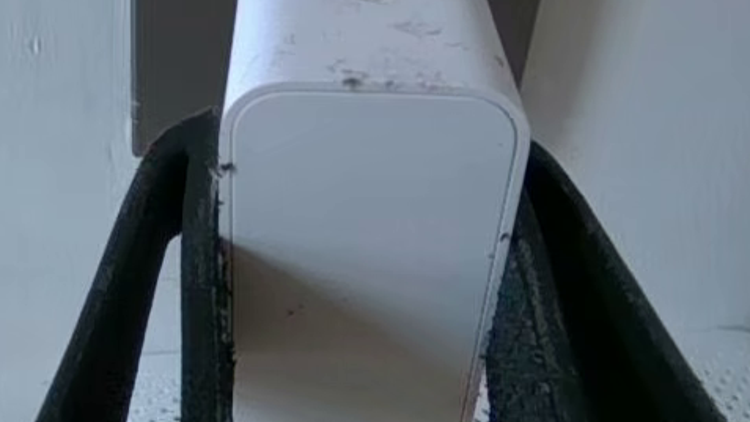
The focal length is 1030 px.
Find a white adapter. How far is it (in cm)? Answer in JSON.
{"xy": [373, 144], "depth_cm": 9.3}
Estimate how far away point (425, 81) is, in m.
0.092
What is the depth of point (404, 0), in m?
0.105
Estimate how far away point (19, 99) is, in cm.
22.6
